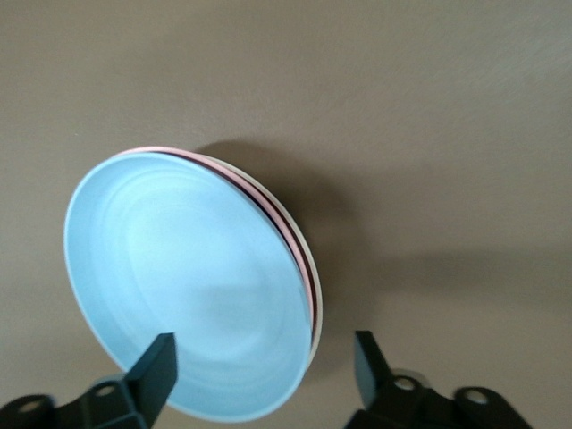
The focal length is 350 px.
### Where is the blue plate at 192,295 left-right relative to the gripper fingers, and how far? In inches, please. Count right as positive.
-2.2

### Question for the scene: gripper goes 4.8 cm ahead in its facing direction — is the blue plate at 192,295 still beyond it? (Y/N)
Y

